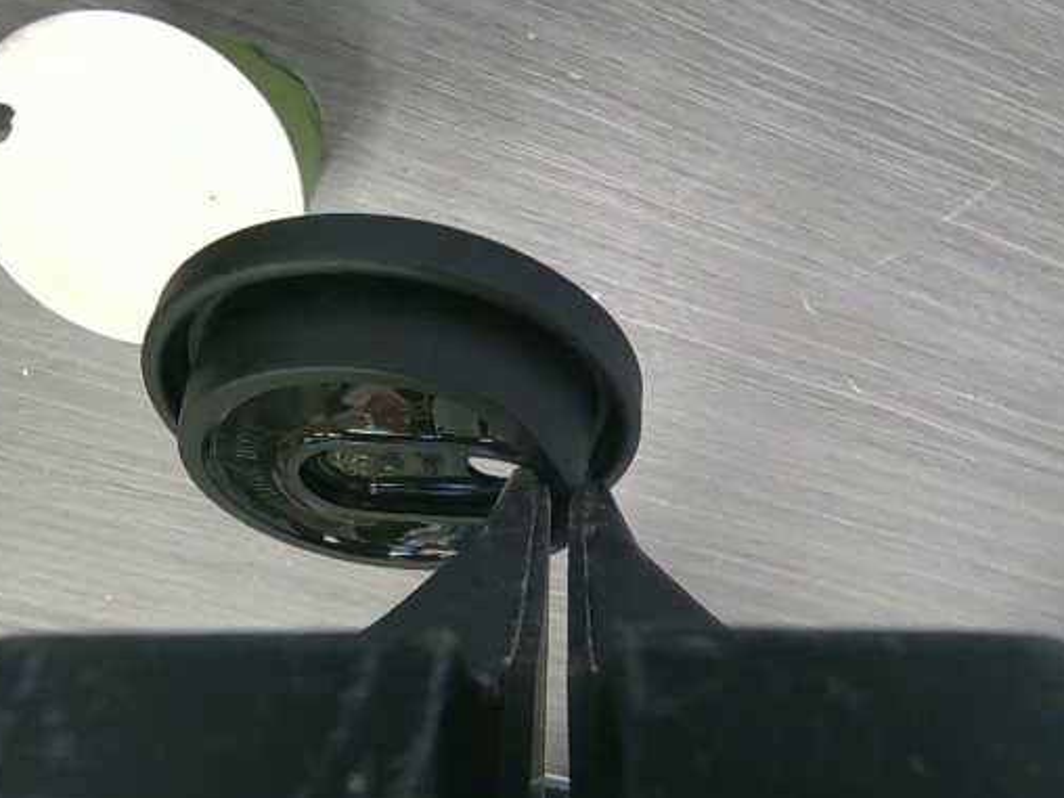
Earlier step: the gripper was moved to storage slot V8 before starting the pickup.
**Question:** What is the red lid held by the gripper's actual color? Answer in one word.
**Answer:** Black

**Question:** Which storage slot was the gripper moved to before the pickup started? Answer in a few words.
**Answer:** Storage slot V8

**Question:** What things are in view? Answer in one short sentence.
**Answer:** A gripper holding a cup lid, a round white-topped object with a green side, and a grey streaked surface are in view.

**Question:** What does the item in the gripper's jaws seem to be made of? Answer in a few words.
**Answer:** Shiny and matte plastic

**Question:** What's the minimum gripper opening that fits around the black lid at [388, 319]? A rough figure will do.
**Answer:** 0.08 m.

